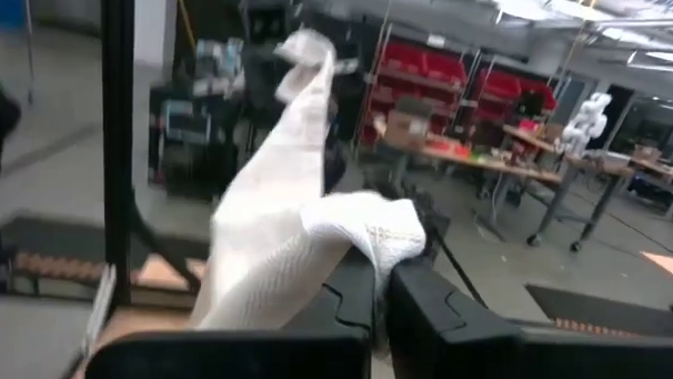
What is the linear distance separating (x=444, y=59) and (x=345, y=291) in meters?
5.404

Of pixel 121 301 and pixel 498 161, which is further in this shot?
pixel 498 161

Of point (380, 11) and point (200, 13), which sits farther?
point (380, 11)

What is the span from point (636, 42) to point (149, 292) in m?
6.279

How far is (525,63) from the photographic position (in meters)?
4.982

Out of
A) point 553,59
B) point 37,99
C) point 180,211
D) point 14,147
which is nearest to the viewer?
point 180,211

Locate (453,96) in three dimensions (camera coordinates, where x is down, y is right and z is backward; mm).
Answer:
(-1302, 1638, -4972)

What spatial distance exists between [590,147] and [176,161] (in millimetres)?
3978

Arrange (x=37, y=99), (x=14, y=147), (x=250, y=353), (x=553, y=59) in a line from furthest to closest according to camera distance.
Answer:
(x=553, y=59) → (x=37, y=99) → (x=14, y=147) → (x=250, y=353)

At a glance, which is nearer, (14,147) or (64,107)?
(14,147)

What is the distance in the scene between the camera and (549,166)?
12.178ft

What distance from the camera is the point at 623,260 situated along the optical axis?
154.88 inches

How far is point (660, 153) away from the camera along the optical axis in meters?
4.876

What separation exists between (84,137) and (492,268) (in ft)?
13.560

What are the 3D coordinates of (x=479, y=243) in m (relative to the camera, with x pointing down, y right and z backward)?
(0.549, 1.438, -3.569)

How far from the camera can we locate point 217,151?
2.898m

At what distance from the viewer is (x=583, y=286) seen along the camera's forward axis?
126.62 inches

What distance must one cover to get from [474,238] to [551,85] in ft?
9.586

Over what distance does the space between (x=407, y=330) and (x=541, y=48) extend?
234.45 inches

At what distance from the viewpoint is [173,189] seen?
2.996m

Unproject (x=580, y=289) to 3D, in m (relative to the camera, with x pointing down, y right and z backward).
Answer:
(0.900, 2.195, -3.144)

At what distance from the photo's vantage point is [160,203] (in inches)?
108.68

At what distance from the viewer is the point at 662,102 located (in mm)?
4921
